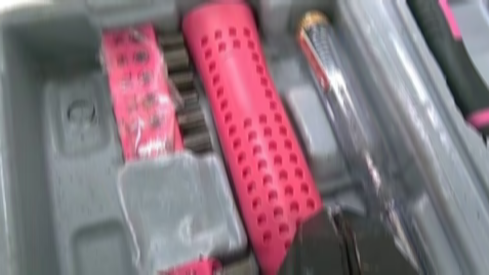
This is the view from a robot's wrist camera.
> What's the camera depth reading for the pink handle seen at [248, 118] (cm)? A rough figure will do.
11
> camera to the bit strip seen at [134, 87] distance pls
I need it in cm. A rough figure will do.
12
